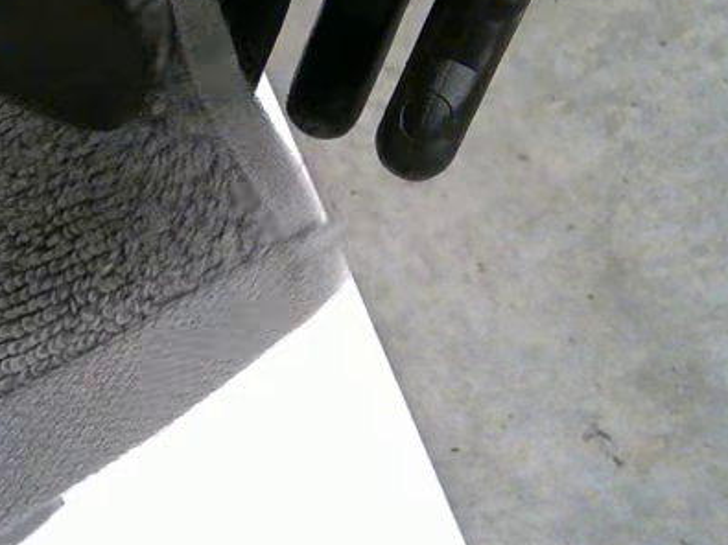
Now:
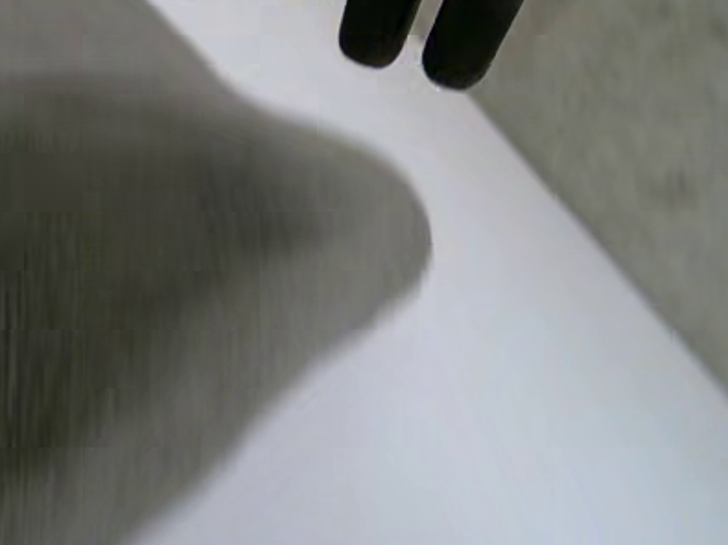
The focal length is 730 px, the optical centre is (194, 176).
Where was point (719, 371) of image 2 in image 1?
[405, 372]
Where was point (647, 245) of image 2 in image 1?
[373, 223]
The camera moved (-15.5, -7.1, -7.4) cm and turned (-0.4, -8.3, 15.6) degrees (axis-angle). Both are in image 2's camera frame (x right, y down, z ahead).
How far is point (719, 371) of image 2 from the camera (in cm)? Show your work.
Same point in image 1: (405, 372)
Lens distortion: too large to triangulate
Estimated depth ≈ 55.2 cm
